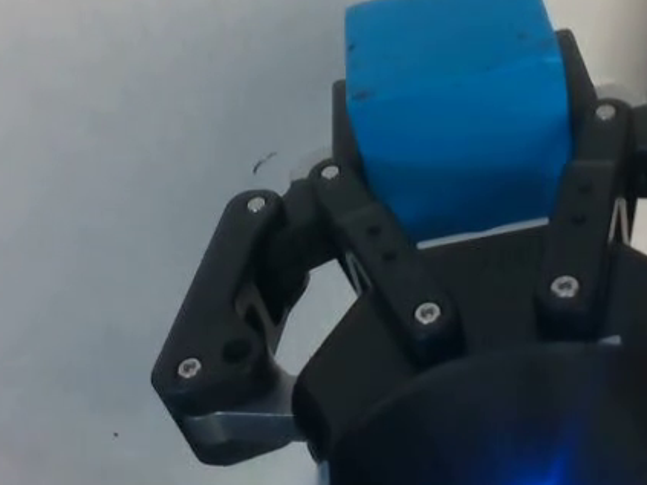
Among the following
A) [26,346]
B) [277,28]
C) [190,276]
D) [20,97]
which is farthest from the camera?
[26,346]

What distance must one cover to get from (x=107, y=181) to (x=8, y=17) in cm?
8.4

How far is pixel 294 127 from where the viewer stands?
0.400m

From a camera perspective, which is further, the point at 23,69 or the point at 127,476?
the point at 127,476

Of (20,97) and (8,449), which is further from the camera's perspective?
(8,449)

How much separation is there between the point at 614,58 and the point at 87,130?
0.732 feet

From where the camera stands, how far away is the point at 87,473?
57.0cm

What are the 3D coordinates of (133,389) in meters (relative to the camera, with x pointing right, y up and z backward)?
(-0.104, -0.081, -0.518)

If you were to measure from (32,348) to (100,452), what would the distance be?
0.090 metres

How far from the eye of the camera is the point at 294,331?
1.576 ft

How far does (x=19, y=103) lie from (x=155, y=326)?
140mm

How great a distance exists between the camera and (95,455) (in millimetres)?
558

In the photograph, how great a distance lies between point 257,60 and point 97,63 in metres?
0.066

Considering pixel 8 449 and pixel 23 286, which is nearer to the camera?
pixel 23 286

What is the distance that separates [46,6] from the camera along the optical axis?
370mm

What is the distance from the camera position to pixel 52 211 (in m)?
0.438

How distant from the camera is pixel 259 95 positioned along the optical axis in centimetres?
39.1

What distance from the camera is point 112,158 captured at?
41.6 cm

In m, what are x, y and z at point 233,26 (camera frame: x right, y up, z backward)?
(-0.036, 0.086, -0.371)

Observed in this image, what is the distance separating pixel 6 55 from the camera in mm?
385

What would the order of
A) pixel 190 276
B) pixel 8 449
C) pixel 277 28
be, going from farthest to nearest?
pixel 8 449, pixel 190 276, pixel 277 28

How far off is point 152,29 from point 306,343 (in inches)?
7.35

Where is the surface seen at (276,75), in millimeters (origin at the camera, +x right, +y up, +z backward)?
(-20, 69, -384)
